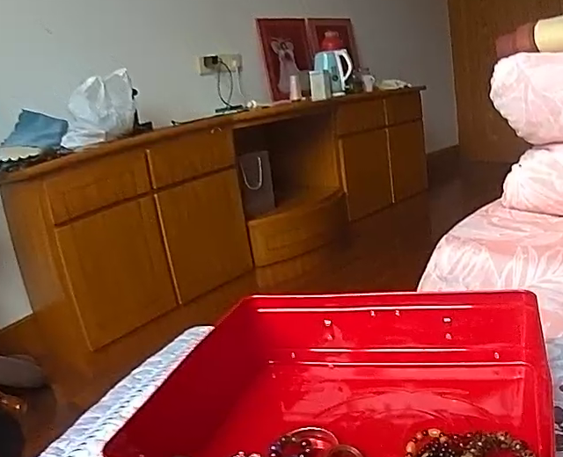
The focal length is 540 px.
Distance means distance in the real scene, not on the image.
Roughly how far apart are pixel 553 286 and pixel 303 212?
5.038 ft

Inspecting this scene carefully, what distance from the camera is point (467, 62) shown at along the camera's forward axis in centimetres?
396.5

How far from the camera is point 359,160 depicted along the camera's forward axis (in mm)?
2574

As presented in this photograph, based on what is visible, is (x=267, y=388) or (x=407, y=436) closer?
(x=407, y=436)

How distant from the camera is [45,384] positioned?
164.5cm

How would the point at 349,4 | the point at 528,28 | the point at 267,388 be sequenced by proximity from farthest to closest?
the point at 349,4 → the point at 528,28 → the point at 267,388

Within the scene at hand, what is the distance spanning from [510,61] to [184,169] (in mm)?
1212

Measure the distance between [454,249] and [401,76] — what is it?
2949 mm

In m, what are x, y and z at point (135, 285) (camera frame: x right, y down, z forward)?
(-0.492, 0.173, 1.754)

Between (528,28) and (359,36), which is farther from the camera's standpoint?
(359,36)

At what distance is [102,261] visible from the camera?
1.66 meters

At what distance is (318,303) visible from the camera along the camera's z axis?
450 mm

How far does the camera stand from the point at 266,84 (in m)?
2.72

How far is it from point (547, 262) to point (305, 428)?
0.56 meters

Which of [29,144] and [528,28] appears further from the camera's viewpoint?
[29,144]

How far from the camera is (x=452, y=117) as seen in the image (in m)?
4.12

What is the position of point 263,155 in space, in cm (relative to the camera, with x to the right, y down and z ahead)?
(-7.9, -29.4, 217.4)

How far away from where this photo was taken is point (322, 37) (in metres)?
2.99

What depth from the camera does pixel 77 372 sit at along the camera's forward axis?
169.5cm

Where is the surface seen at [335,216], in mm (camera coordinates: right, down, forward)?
(237, -52, 2380)

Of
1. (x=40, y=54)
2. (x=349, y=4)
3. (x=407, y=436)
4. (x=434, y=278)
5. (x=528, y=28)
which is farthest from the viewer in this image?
(x=349, y=4)

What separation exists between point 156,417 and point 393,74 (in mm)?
3480

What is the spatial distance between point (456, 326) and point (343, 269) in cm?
173.8
